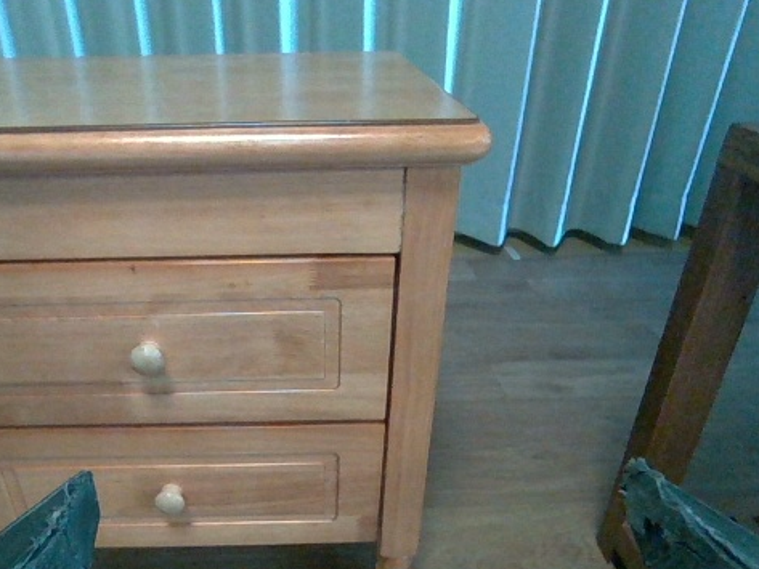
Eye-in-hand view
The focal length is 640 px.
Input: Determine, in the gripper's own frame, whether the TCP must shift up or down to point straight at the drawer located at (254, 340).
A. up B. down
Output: B.
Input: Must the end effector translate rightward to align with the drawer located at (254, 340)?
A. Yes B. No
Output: B.
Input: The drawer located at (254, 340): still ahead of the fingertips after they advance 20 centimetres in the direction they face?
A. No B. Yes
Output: B.
